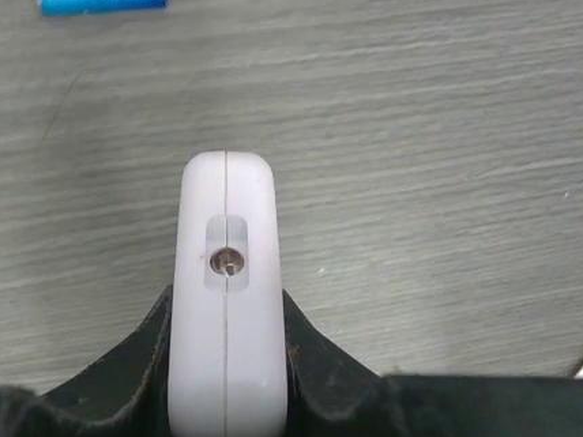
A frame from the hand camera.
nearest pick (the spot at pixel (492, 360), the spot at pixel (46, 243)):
The spot at pixel (46, 243).
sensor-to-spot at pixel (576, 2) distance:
226 millimetres.
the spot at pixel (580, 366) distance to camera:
237 millimetres.
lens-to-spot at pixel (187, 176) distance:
105 millimetres.
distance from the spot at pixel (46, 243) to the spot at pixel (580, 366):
223 millimetres.
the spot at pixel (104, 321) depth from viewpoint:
188 millimetres.
